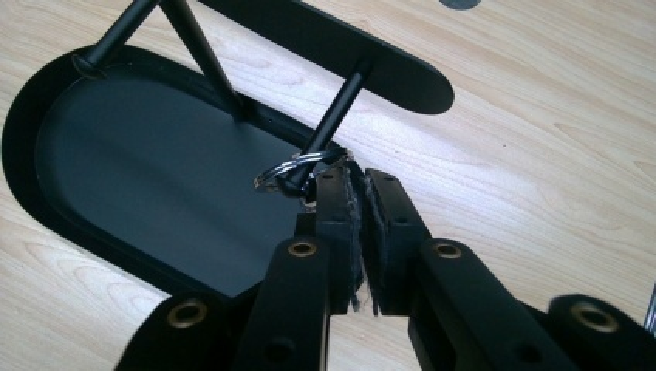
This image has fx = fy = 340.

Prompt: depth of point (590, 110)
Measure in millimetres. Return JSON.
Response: {"result_mm": 299}

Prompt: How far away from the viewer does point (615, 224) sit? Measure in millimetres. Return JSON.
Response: {"result_mm": 284}

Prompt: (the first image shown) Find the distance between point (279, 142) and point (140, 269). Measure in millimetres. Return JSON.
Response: {"result_mm": 148}

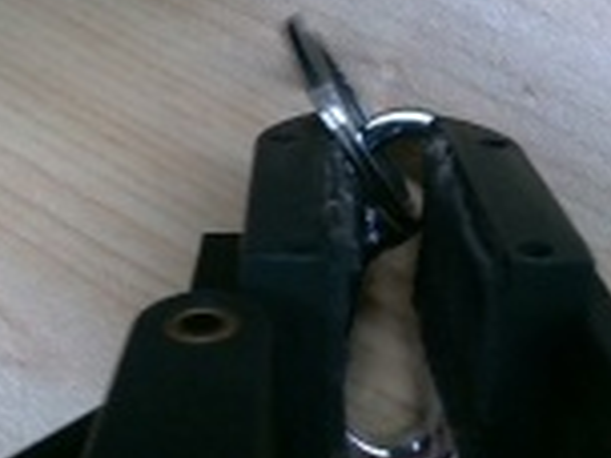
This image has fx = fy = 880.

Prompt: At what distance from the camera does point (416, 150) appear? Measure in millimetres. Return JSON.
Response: {"result_mm": 116}

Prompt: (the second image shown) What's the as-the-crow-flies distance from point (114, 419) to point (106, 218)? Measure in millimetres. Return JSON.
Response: {"result_mm": 58}

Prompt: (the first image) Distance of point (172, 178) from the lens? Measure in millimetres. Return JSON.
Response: {"result_mm": 274}

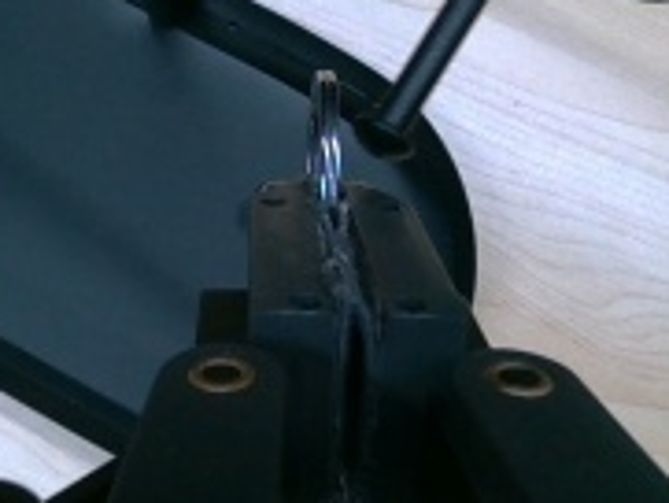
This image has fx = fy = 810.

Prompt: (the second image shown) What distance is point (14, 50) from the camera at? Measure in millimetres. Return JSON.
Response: {"result_mm": 115}

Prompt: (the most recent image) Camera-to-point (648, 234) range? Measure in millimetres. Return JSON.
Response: {"result_mm": 305}

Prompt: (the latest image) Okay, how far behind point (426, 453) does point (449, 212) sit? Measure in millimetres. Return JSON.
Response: {"result_mm": 209}

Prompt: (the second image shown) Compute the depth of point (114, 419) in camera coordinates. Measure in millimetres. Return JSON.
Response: {"result_mm": 62}

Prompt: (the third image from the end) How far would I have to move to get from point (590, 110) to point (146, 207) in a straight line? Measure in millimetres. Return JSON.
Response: {"result_mm": 393}

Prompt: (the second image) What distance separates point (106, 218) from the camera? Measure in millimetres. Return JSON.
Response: {"result_mm": 116}

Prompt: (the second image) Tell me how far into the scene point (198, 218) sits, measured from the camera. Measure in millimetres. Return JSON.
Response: {"result_mm": 117}

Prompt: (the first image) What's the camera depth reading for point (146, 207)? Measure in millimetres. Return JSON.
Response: {"result_mm": 270}

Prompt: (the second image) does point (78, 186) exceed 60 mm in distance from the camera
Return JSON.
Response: {"result": true}

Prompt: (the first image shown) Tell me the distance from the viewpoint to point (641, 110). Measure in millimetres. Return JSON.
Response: {"result_mm": 300}

